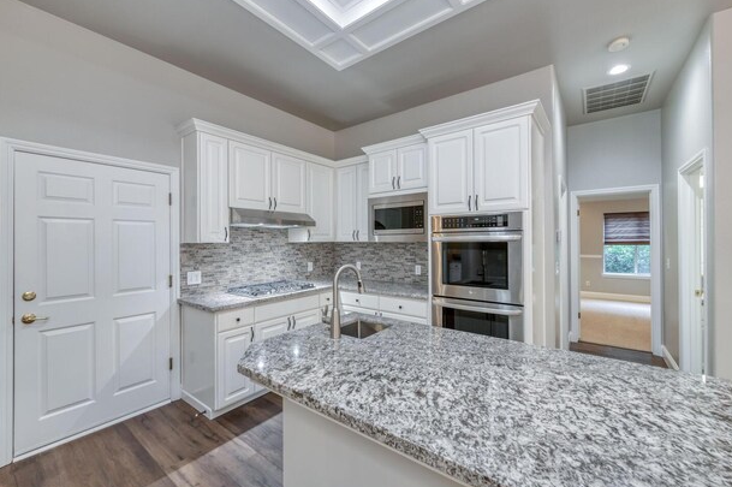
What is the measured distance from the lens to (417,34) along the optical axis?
7.95 ft

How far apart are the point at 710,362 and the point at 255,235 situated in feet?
13.3

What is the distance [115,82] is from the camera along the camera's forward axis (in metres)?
2.56

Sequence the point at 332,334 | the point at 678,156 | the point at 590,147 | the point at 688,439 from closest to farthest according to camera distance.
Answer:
the point at 688,439, the point at 332,334, the point at 678,156, the point at 590,147

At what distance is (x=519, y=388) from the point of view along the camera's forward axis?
111cm

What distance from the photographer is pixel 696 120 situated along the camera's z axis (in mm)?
2705

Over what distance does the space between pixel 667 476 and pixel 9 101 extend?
3633mm

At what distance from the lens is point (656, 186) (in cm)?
414

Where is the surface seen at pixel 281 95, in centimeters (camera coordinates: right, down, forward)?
(-92, -161, 347)

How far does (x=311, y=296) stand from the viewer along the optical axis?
340 cm

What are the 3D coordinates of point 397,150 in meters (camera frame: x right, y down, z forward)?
(0.33, -0.97, 3.35)

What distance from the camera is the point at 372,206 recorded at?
3.60 m

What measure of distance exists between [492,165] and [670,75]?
232 centimetres

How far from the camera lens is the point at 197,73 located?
302cm

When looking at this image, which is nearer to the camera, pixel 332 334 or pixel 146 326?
pixel 332 334

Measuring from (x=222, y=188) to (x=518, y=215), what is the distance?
2541 mm

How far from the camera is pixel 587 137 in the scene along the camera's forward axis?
4.51 m

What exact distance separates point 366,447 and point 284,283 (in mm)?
2702

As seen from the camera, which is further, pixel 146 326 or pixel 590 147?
pixel 590 147

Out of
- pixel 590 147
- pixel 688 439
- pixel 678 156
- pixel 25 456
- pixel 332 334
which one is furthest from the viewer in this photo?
pixel 590 147

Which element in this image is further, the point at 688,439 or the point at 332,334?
the point at 332,334

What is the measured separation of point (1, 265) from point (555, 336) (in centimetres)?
449

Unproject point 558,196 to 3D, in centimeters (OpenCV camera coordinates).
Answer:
(199, -49, 334)
